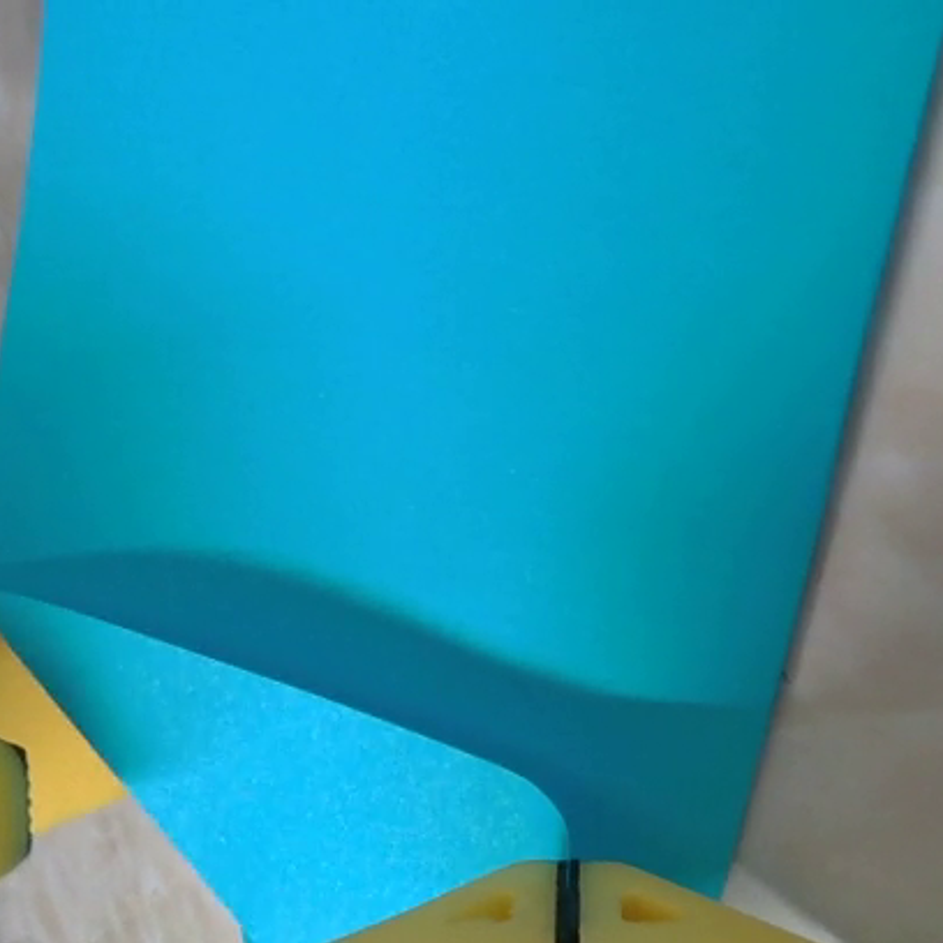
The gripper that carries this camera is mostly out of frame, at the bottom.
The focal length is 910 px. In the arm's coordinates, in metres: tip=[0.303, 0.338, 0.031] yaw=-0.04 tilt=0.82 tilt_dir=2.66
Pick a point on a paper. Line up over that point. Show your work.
Paper: pixel (454, 347)
Where the gripper would land: (670, 855)
Offset right in the picture ~ -0.030 m
Offset up in the picture ~ 0.059 m
Picture right, in the arm's axes = (cos(yaw), sin(yaw)) = (cos(-0.04), sin(-0.04)) = (0.999, -0.040)
Picture up, in the arm's axes = (-sin(yaw), cos(yaw)) = (0.040, 0.999)
Move = offset right * picture right + offset up * picture up = -0.030 * (0.999, -0.040) + 0.059 * (0.040, 0.999) = (-0.028, 0.060) m
Goal = tip + move = (0.303, 0.338) + (-0.028, 0.060) = (0.275, 0.398) m
Distance to move = sqrt((-0.028)**2 + 0.060**2) = 0.066 m
Lined up already (within 0.02 m)? 0.066 >= 0.02, so no
